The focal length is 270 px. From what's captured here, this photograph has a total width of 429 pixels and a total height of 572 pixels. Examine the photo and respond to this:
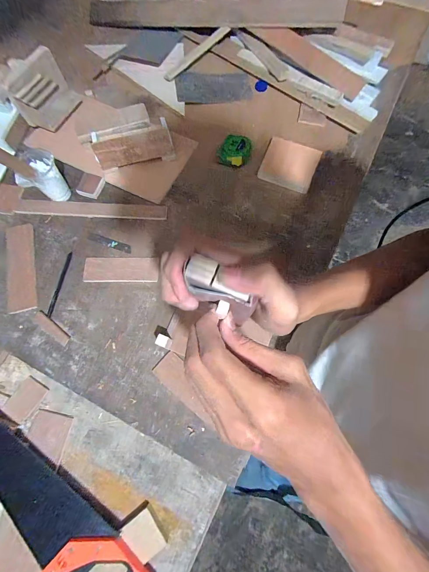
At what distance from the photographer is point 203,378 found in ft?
0.58

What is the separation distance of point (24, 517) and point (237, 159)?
0.76 meters

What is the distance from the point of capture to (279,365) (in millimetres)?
199

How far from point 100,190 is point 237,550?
1465mm

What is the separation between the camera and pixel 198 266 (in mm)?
187

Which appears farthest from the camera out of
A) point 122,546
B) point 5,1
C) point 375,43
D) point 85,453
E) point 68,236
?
point 5,1

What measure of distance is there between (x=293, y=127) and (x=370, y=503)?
0.72 meters

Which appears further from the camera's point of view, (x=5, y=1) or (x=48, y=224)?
(x=5, y=1)

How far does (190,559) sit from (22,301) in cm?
54.2

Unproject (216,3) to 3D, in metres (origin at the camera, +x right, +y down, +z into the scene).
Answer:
(0.006, -0.729, 0.693)

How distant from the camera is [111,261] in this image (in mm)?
544

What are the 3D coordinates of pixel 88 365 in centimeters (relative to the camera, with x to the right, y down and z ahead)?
(-22.7, 14.4, 48.4)

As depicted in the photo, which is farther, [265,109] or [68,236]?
[265,109]

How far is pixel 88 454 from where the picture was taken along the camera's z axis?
1.593 ft

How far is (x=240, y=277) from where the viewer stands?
178 mm

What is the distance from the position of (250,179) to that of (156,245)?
258 millimetres

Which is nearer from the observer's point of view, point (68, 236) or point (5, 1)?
point (68, 236)

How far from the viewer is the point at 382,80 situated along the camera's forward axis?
0.67 metres

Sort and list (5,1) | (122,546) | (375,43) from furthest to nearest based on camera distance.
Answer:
(5,1) > (375,43) > (122,546)

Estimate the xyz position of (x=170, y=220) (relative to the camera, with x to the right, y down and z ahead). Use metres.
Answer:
(-0.093, -0.140, 0.568)

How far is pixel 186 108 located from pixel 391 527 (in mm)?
799

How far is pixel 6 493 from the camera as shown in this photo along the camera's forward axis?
43.8cm

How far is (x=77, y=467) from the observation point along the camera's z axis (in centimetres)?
47.5
